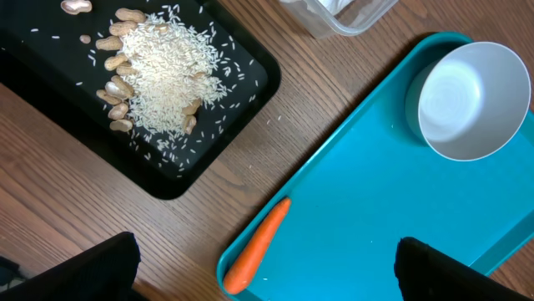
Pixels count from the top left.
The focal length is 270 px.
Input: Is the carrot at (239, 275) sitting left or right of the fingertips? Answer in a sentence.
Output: In the photo, the carrot at (239, 275) is found to the left of the gripper.
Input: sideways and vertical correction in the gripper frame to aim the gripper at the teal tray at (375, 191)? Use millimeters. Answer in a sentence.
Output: The sideways and vertical offset from the gripper's axis to the teal tray at (375, 191) is 137 mm right and 123 mm down.
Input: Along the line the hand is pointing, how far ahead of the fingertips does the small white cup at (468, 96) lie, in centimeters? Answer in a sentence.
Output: Along the gripper's pointing direction, the small white cup at (468, 96) lies ahead of the fingertips by 24.3 cm.
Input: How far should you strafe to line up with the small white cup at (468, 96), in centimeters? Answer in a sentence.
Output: Centering the tool tip on the small white cup at (468, 96) calls for a sideways translation of 23.7 cm right.
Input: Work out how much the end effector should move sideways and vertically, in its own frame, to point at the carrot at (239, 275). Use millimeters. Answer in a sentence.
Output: To line the gripper up with the carrot at (239, 275) in its own frame, it should move 33 mm left and 202 mm down.
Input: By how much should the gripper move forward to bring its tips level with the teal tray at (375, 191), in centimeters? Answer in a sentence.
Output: The fingertips would draw level with the teal tray at (375, 191) after a forward move of 21.4 cm.
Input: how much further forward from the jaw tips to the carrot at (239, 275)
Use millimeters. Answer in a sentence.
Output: Depth-wise, along the approach, the carrot at (239, 275) lies in front of the fingers by 153 mm.
